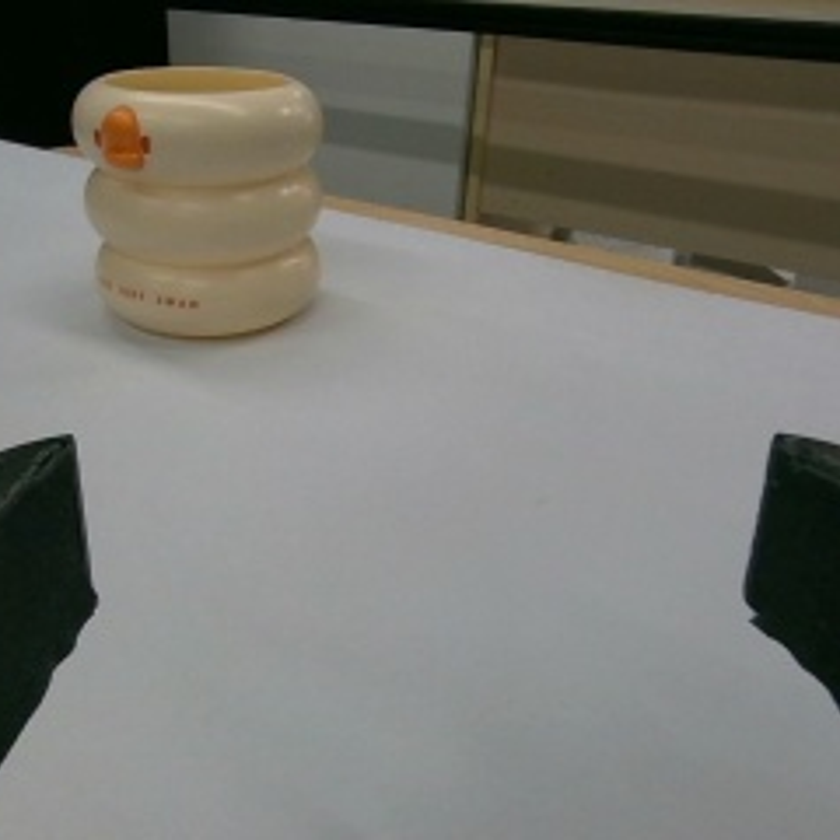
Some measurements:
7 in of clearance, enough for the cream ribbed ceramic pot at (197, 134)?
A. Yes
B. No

A

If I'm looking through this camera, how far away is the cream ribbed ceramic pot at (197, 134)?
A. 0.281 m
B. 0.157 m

A

